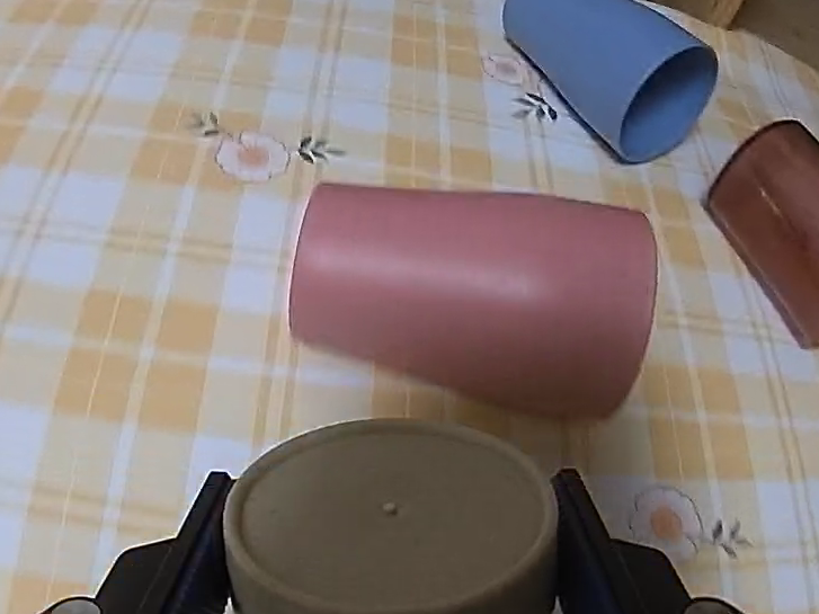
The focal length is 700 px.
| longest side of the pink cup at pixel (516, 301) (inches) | 4 |
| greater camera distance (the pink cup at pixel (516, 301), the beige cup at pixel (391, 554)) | pink cup |
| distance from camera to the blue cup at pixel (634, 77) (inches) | 11 |
